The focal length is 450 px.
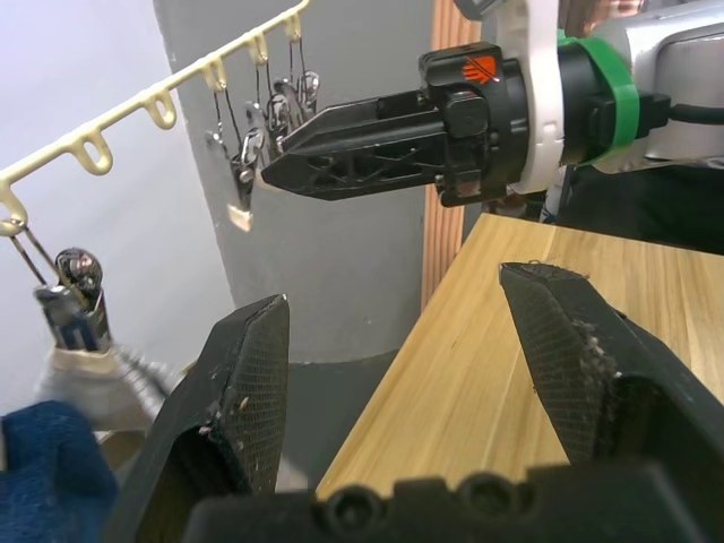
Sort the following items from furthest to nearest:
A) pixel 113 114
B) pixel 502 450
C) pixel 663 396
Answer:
pixel 502 450 > pixel 113 114 > pixel 663 396

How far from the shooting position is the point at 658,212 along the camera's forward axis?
2.780 feet

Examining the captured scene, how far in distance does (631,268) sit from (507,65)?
475mm

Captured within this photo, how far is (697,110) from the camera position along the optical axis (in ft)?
0.54

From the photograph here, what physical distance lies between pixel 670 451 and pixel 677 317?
508 mm

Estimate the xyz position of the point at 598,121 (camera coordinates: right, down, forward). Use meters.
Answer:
(0.087, -0.055, 0.167)

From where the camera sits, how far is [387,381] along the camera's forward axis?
1.336 feet

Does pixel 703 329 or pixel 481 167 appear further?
pixel 703 329

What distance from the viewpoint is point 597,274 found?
1.765ft

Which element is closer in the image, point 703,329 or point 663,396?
point 663,396

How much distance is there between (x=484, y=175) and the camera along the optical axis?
0.580 feet

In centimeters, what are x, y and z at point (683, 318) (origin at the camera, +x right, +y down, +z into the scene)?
(34.1, 5.4, 47.4)

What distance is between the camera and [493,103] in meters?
0.16

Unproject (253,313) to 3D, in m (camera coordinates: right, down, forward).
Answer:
(-0.022, 0.009, 0.089)

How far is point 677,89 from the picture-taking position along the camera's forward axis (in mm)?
167

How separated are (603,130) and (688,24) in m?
0.05

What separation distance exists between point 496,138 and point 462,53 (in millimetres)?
35

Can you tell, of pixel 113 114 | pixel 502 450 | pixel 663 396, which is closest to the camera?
pixel 663 396

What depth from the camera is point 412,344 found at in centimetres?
44.7

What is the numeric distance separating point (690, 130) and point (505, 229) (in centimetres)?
46.4

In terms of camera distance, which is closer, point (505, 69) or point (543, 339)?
point (543, 339)

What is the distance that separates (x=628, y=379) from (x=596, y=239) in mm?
609

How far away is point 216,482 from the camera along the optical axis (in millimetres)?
66
